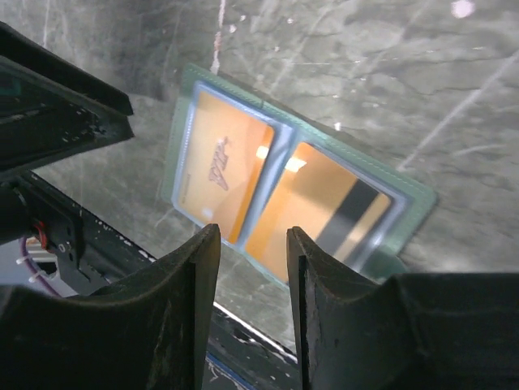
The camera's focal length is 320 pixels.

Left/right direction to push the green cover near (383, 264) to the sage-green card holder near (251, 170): left.
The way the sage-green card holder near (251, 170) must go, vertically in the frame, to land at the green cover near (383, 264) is down.
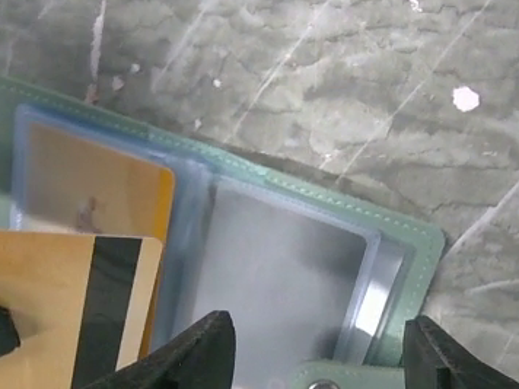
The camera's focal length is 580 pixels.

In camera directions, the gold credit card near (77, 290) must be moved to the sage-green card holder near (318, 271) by 6.7 centimeters to the right, 0.5 centimeters up and 2.8 centimeters forward.
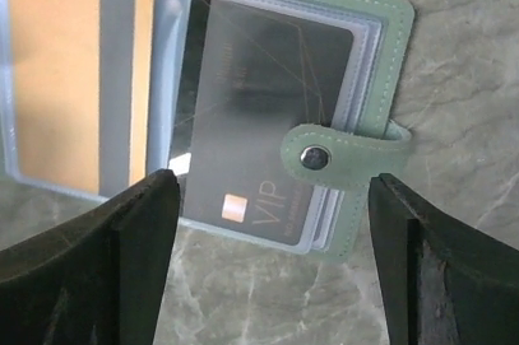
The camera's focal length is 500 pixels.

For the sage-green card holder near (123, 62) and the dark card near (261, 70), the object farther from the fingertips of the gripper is the sage-green card holder.
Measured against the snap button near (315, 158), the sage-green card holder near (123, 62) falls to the left in the image.
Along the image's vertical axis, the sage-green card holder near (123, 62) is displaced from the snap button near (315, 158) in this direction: up.
